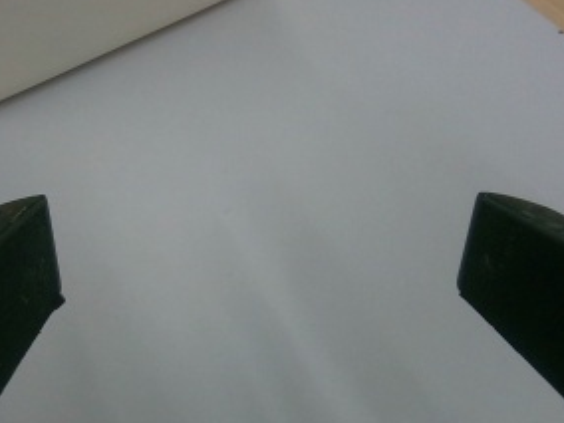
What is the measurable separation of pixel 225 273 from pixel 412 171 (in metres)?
0.118

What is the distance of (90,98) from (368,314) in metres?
0.207

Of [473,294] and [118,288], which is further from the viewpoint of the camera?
[118,288]

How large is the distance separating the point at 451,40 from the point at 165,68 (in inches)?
7.32

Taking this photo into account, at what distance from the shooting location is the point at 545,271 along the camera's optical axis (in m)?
0.080

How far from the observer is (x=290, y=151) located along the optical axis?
0.251 m

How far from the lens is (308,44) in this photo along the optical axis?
0.288 m

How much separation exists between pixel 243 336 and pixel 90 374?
0.074 m

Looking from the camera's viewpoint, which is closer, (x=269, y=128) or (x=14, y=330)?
(x=14, y=330)

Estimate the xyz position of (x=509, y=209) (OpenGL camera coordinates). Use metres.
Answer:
(0.042, 0.000, -0.086)

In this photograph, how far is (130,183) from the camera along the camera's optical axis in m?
0.236

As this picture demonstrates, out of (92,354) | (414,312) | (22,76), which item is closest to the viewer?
(92,354)

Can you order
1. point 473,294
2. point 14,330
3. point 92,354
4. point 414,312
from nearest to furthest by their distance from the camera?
point 14,330
point 473,294
point 92,354
point 414,312

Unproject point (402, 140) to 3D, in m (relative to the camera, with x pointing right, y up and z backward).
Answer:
(0.068, 0.041, -0.260)

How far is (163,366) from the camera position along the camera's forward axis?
0.642 feet

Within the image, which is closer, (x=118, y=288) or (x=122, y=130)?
(x=118, y=288)

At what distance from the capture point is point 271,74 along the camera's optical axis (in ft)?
0.905

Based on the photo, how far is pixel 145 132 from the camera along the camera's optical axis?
251 mm

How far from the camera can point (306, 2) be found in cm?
30.5

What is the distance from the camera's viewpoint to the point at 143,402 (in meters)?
0.189

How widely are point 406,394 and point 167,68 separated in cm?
22.9

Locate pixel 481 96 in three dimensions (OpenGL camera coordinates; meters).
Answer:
(0.118, 0.069, -0.277)

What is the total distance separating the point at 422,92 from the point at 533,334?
218mm
